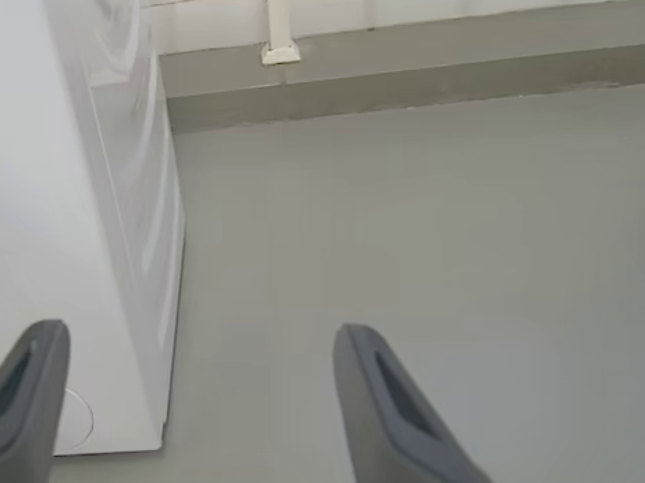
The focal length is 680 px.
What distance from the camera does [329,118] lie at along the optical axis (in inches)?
46.80

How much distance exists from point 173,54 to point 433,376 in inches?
32.17

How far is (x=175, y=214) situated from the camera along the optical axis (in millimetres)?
818

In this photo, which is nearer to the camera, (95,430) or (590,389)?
(95,430)

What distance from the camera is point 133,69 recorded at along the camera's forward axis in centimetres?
60.2

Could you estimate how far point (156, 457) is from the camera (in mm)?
605

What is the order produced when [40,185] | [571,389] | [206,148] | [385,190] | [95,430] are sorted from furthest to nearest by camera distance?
[206,148]
[385,190]
[571,389]
[95,430]
[40,185]

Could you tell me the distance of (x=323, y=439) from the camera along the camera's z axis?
2.048ft

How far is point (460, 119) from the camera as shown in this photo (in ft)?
3.806

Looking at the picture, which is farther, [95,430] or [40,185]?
[95,430]

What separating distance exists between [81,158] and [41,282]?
0.361ft

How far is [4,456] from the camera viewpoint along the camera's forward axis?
0.225ft

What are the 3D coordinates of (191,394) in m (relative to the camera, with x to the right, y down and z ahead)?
(-0.132, 0.154, 0.670)

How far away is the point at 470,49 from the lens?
123.0 cm

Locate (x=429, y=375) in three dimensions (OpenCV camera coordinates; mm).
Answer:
(98, 129, 688)

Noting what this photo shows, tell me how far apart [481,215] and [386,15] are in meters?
0.570

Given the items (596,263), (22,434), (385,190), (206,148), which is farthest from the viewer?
(206,148)

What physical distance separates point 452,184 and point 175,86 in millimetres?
481

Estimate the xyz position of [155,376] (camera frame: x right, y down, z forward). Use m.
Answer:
(-0.149, 0.122, 0.593)

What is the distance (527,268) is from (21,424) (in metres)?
0.795

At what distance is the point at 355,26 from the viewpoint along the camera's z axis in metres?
1.333

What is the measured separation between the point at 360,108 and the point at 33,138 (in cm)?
86.2

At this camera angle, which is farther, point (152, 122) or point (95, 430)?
point (152, 122)
